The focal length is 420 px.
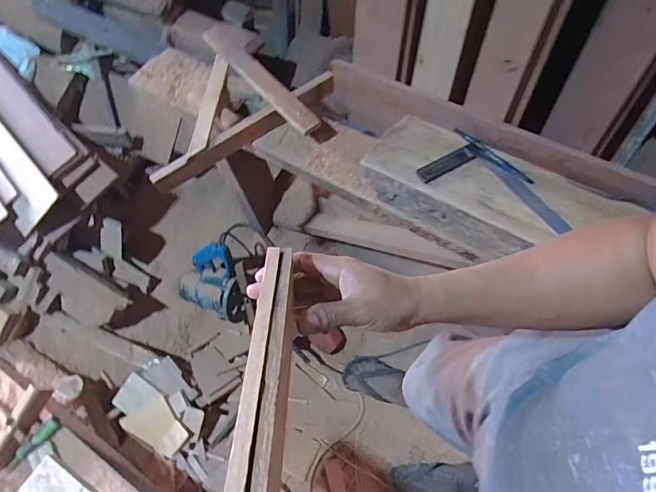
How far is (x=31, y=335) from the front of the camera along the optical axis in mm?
1180

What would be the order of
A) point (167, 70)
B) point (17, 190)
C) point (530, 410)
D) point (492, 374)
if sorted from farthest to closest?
point (17, 190) → point (167, 70) → point (492, 374) → point (530, 410)

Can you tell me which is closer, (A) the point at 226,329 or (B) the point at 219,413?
(B) the point at 219,413

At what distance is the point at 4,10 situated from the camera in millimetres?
1221

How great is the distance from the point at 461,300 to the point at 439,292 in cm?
2.2

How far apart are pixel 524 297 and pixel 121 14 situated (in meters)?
1.390

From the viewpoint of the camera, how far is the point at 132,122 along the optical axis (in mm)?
1385

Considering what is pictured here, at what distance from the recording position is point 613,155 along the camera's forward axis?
101.8 centimetres

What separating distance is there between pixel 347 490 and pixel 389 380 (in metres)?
0.320

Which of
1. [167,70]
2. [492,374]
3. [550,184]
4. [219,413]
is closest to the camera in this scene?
[492,374]

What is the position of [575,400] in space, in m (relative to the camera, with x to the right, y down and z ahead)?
(0.178, 0.111, 0.295)

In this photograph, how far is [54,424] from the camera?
985 mm

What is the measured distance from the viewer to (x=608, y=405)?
253mm

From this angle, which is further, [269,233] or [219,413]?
[269,233]

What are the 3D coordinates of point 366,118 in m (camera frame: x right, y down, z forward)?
(0.073, -0.238, 0.791)

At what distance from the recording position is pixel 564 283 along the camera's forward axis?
38.3 centimetres

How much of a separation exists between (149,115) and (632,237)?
1.360m

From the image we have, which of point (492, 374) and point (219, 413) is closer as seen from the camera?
point (492, 374)

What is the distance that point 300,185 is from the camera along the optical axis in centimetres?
126.2

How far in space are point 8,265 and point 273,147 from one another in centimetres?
80.7

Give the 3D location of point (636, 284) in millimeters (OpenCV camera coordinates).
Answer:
(272, 33, 359)

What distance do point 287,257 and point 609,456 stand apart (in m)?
0.279

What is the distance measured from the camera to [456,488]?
114.3 cm
